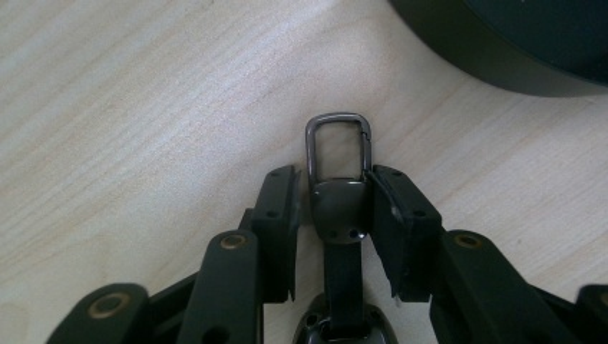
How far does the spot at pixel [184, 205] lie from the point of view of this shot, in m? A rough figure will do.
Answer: Approximately 0.11 m
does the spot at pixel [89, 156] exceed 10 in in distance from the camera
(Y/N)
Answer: N
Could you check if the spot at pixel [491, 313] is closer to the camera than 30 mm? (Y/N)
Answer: N
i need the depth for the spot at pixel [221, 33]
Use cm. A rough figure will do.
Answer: Approximately 10 cm
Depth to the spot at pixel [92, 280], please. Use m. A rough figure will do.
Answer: Approximately 0.11 m
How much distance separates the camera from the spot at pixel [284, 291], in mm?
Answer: Approximately 74 mm
